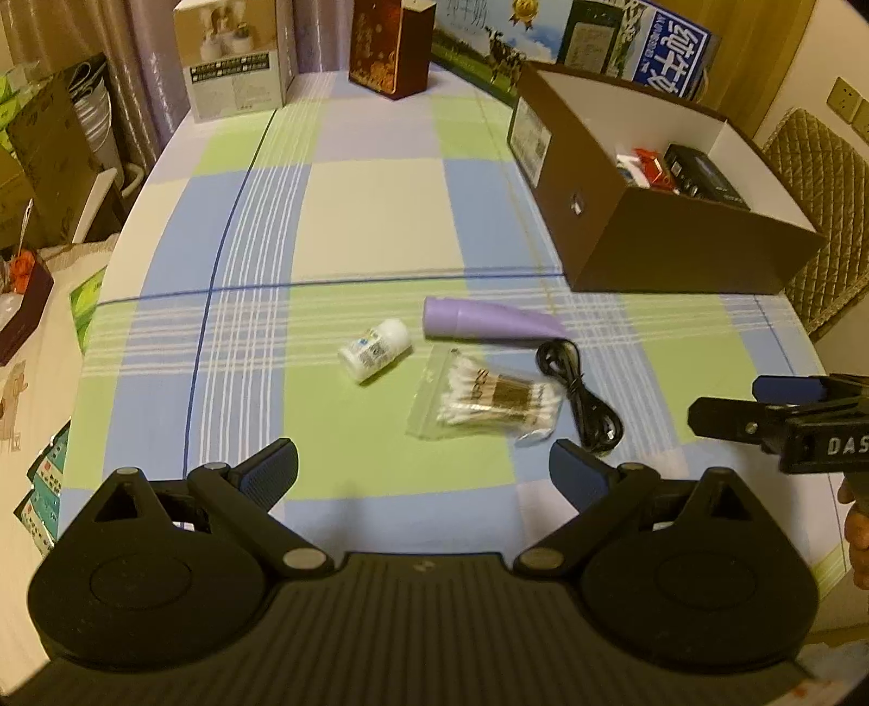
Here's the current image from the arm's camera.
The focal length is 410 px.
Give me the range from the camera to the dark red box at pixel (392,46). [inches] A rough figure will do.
17
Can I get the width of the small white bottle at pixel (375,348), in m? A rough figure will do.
0.03
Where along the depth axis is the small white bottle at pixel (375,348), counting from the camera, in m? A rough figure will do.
0.27
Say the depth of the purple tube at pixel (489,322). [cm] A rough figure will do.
29
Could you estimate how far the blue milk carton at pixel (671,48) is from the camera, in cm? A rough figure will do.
40
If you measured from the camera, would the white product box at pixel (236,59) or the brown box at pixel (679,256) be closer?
brown box
